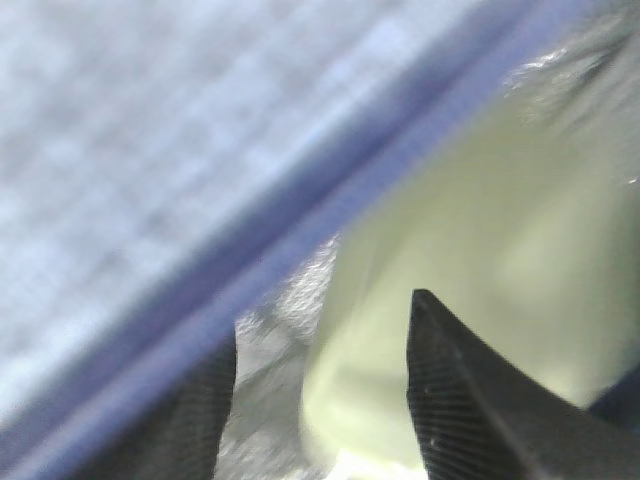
> Is the surface at (564, 392) at a shallower depth than the surface at (508, 449)? (yes/no)
no
> Is the surface at (198, 429) at a shallower depth than the surface at (602, 26)? (yes/no)
yes
> Is the surface at (456, 369) at a shallower depth than the surface at (611, 34)? (yes/no)
yes
> If I'm looking through this camera, how far away is the surface at (158, 423)?
68 mm
> How much is the distance from the surface at (198, 429) to the surface at (508, 449)?
54 mm
